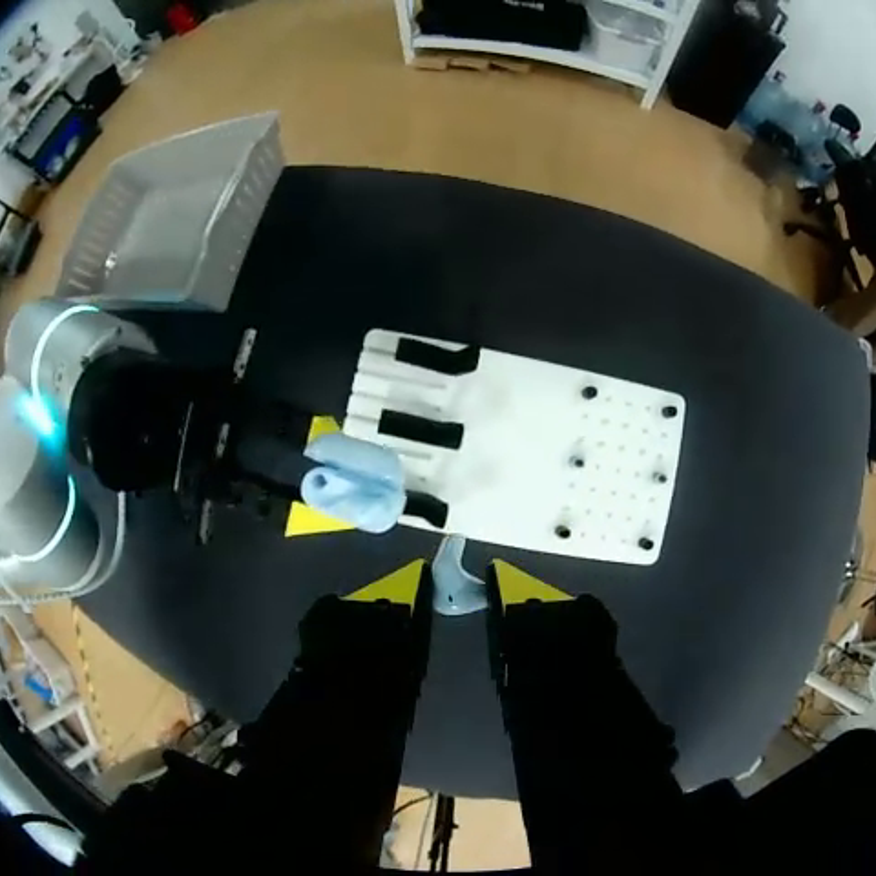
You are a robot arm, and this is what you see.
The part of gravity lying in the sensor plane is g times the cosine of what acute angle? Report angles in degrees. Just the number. 84
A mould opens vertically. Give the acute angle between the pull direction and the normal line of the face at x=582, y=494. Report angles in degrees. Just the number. 1
